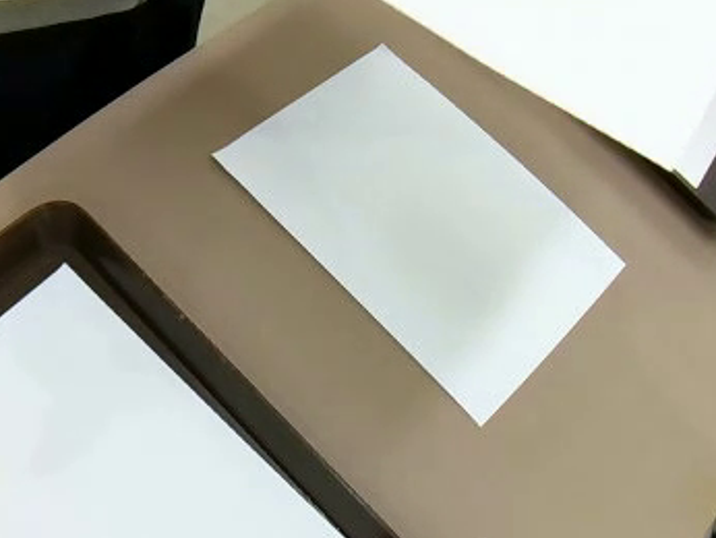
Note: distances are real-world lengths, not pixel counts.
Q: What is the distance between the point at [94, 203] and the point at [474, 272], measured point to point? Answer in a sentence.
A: The vector from the point at [94, 203] to the point at [474, 272] has a length of 30.3 cm.
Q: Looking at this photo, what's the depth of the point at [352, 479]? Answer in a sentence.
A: In camera coordinates, the point at [352, 479] has a depth of 49.5 cm.
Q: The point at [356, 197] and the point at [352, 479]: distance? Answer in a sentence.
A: The point at [352, 479] lies at a distance from the point at [356, 197] of about 22.5 cm.
